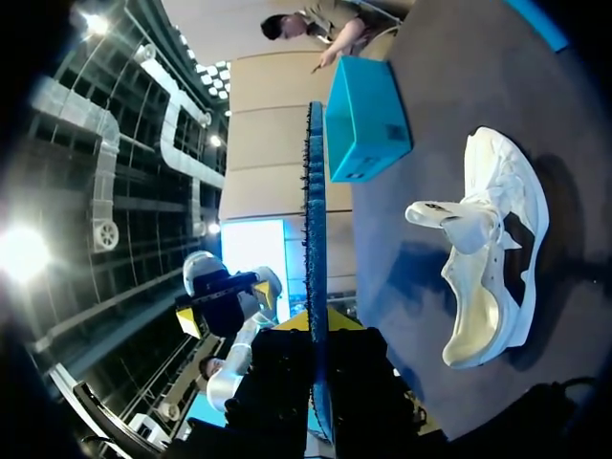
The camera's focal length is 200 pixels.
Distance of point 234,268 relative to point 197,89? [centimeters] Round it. 600
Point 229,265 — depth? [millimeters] 1850
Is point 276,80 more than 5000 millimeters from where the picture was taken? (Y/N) N.
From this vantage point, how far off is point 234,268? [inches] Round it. 73
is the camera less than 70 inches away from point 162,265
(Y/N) N.
